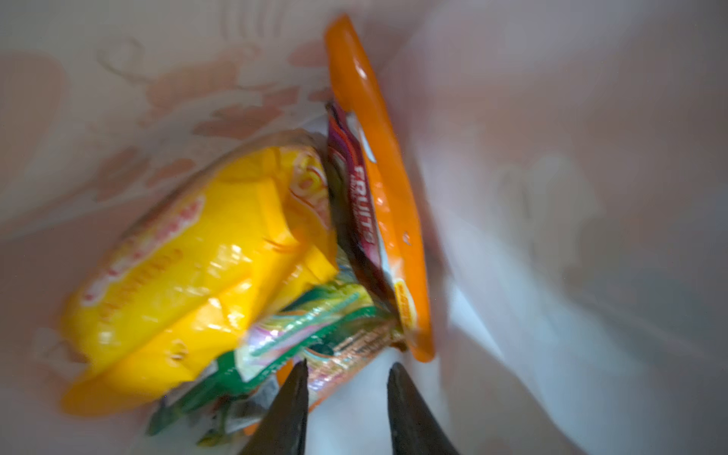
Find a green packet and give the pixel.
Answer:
[291, 342]

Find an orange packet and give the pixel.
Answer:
[393,220]

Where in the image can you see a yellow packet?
[205, 276]

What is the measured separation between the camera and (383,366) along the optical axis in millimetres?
185
